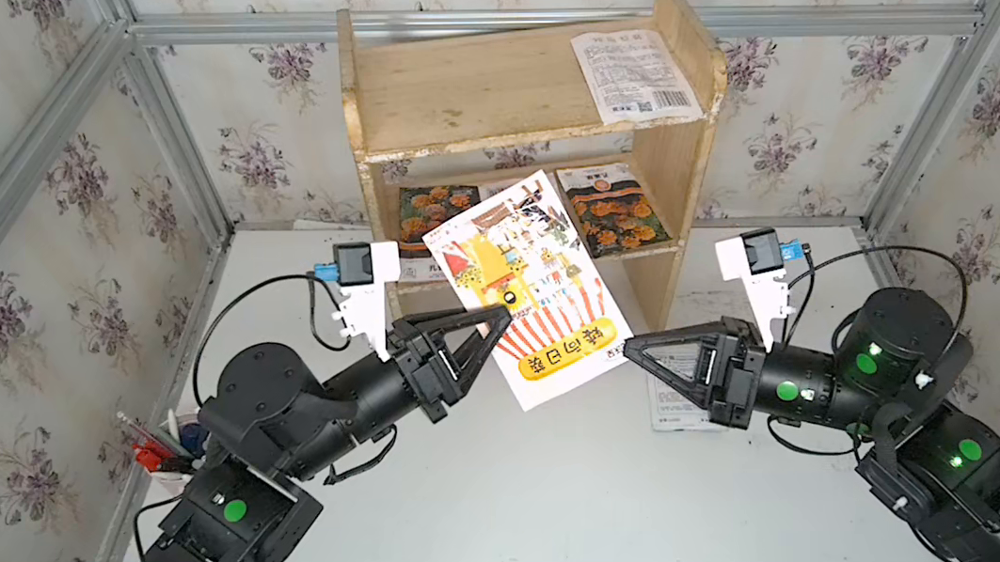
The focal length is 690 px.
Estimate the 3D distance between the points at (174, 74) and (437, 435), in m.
0.67
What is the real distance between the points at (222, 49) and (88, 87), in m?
0.22
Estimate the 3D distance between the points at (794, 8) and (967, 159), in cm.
35.8
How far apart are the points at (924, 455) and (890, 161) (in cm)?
85.4
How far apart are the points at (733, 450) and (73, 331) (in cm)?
89.0
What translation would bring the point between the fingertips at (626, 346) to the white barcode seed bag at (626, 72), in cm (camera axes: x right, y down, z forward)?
3.2, -29.3, 21.7
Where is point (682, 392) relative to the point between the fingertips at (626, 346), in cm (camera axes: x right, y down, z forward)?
4.1, 3.5, -2.0
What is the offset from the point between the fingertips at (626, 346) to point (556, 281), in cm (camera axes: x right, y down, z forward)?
-5.8, -5.3, -0.4
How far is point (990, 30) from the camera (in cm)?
96.3
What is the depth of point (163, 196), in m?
1.09
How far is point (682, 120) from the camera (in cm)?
75.0
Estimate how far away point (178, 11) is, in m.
0.95
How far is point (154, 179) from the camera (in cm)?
107.1
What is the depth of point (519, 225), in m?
0.56
